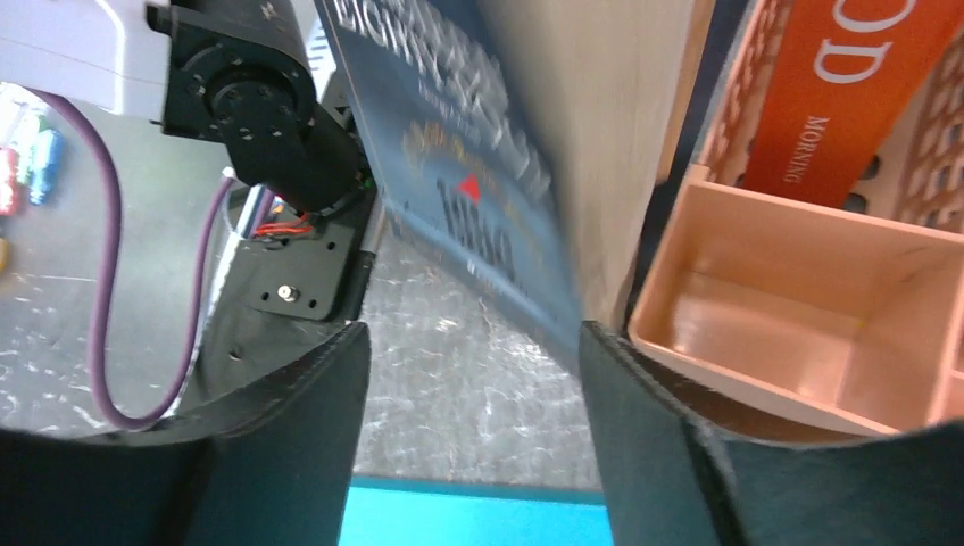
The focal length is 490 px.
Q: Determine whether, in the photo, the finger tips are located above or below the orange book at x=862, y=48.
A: Below
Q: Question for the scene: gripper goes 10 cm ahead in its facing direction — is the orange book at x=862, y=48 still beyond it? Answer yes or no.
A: No
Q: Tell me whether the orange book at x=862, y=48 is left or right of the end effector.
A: right
